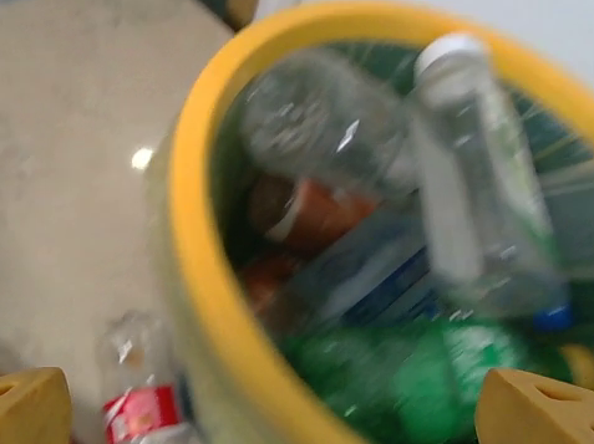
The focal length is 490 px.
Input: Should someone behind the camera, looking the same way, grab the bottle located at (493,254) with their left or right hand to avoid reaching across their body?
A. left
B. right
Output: B
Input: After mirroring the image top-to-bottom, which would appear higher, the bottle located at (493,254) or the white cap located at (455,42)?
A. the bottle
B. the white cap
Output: A
